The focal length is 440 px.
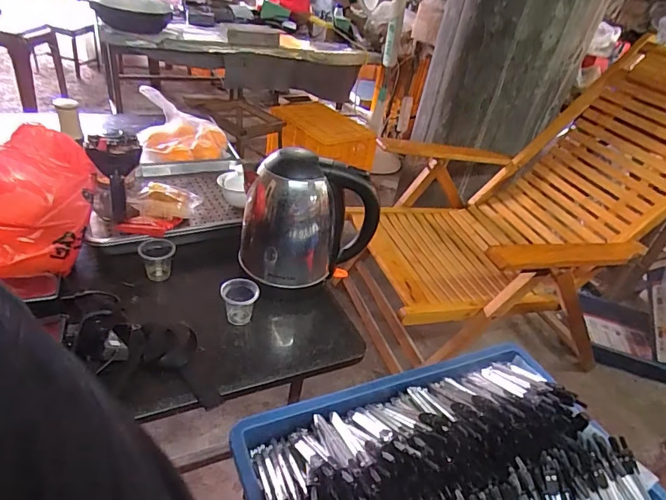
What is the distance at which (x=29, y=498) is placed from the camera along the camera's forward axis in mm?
132

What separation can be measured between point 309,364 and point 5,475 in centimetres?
47.4

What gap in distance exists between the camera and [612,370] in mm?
1351

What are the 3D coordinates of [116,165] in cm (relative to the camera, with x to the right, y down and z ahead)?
(-33.2, -12.9, 67.2)

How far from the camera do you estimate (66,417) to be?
5.86 inches

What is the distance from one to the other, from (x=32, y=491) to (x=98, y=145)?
632 millimetres

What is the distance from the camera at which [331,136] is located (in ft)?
6.310

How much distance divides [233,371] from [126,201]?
1.068ft

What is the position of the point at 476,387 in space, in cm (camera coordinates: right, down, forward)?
(18.4, 17.6, 56.7)

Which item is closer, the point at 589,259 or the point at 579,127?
the point at 589,259

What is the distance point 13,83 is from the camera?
2.072 metres

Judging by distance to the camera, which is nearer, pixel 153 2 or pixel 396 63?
pixel 153 2

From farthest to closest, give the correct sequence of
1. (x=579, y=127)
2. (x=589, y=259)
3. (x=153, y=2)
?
(x=153, y=2) → (x=579, y=127) → (x=589, y=259)

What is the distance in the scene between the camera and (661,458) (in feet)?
3.698

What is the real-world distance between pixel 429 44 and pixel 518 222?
1006 millimetres

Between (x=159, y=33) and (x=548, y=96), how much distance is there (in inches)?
51.82

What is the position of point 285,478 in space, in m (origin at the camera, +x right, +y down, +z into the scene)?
(-0.048, 0.226, 0.432)

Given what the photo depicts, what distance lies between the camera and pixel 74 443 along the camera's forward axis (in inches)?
5.88

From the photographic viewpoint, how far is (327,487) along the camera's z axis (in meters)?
0.410

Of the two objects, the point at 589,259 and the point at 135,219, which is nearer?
the point at 135,219

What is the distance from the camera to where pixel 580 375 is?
1.341 meters

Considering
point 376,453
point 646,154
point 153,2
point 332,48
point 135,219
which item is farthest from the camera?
point 332,48

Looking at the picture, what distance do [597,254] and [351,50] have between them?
148.9cm
